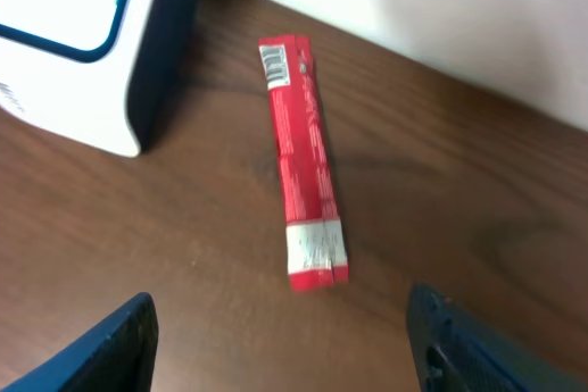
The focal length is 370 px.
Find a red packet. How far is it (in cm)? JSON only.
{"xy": [315, 242], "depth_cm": 19.9}
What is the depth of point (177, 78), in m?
0.234
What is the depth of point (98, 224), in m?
0.211
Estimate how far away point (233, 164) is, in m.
0.221
